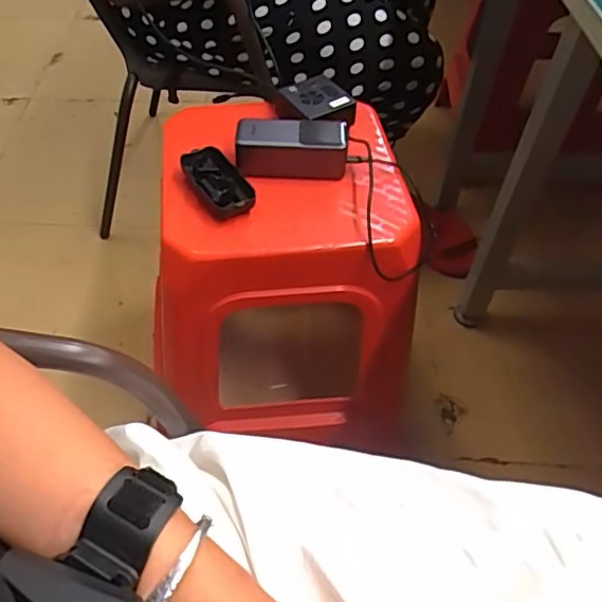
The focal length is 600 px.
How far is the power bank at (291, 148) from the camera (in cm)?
73.2
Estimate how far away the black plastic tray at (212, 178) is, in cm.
70.8
